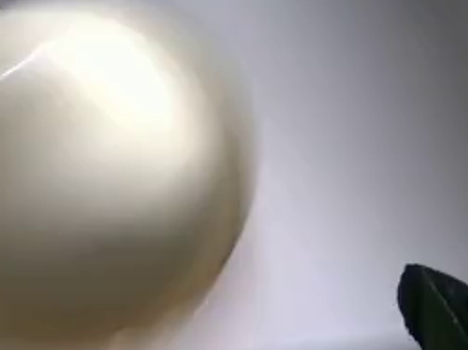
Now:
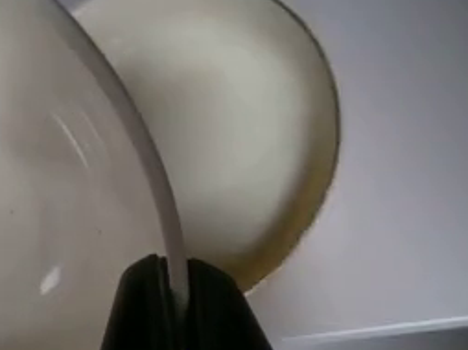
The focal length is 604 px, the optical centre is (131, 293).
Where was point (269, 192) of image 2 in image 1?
[174, 222]
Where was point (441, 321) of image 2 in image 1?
out of view
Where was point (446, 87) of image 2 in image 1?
[337, 129]
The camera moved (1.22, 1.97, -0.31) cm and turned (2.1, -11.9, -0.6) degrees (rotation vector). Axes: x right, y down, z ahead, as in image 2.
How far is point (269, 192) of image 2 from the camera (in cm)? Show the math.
Same point in image 1: (174, 222)
Lens distortion: small
With the camera's turn undone = (174, 222) rotated by (-2.1, 11.9, 0.6) degrees = (304, 243)
Disparity in y = 243 - 192 = 51 px
Pixels from centre = 243 - 293 = -50 px
Depth = (focal length * move down - pixels from centre * move ahead) / disparity = (604 * 1.97 - (-50) * (-0.31)) / 51 = (1189.88 - 15.5) / 51 = 1174.38 / 51 = 23.0 cm
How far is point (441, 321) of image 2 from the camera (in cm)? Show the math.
Same point in image 1: out of view, so can't triangulate
Estimated depth ~ 20.0 cm
